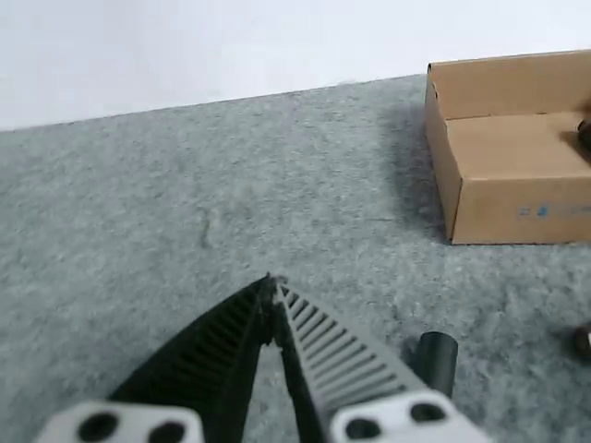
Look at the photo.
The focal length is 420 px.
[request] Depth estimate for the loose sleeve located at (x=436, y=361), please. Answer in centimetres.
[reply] Looks like 18.7 cm.
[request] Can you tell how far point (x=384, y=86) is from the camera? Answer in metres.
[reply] Point (x=384, y=86) sits about 0.415 m away.
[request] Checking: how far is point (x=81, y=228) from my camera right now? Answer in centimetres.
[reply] I'd say 31.6 cm.
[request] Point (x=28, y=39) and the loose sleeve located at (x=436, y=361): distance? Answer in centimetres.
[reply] Just about 45.5 cm.
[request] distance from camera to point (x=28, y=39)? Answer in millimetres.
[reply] I'd estimate 402 mm.
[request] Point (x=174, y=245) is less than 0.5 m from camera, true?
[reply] Yep
